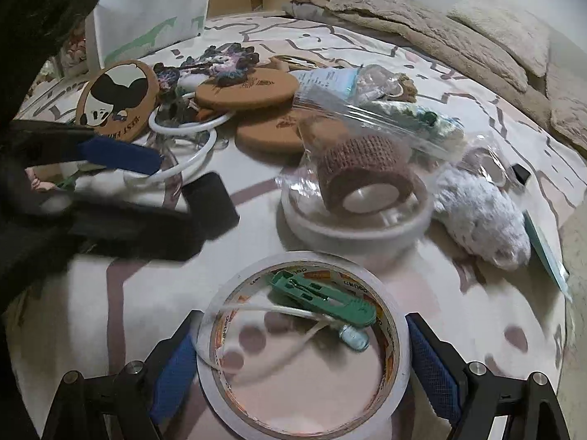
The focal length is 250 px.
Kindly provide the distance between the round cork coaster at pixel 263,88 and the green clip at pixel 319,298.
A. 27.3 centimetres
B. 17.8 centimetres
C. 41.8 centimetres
B.
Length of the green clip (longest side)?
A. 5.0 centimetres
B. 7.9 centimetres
A.
